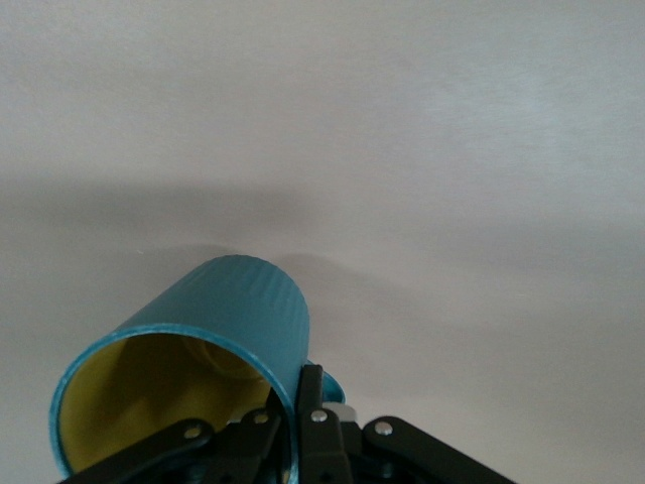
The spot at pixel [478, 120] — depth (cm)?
Approximately 23.5 cm
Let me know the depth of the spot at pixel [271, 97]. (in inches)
Approximately 9.3 in
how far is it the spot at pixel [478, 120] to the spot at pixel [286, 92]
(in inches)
Approximately 4.6 in
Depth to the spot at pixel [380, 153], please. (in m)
Approximately 0.241 m
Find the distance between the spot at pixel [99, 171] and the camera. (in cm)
Approximately 24.4 cm
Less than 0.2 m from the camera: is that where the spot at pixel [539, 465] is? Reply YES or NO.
NO
